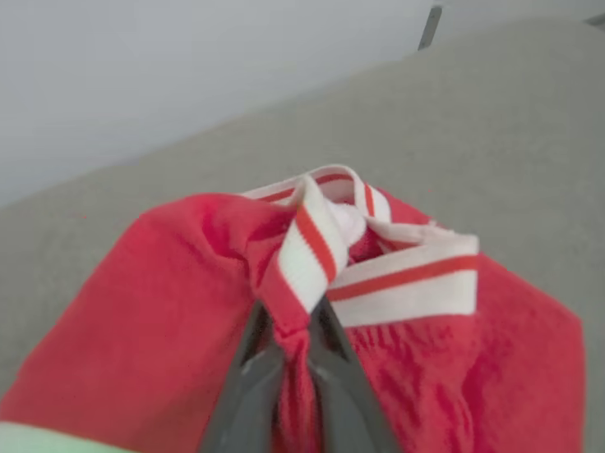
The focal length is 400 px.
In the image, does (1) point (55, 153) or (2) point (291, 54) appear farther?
(2) point (291, 54)

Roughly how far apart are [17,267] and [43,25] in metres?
0.221

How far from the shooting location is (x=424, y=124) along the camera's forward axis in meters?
0.460

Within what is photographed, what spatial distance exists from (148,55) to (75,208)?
19.8cm

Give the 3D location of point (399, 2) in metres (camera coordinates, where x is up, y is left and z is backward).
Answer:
(0.309, -0.133, -0.565)

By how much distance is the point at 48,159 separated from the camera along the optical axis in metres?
0.456

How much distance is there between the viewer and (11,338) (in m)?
0.290

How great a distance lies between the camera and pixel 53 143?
447 millimetres

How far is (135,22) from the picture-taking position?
0.403 meters

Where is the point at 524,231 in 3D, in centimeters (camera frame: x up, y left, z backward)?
(-0.5, -20.0, -36.8)

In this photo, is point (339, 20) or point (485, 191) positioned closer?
point (485, 191)

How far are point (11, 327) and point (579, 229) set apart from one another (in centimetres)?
49.0

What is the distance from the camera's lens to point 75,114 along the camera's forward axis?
17.20 inches

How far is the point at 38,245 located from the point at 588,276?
0.477 meters

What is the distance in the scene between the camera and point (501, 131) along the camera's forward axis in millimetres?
459

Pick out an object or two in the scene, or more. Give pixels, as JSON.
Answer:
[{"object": "garment", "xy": [156, 341]}]

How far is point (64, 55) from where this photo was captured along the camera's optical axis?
389 millimetres
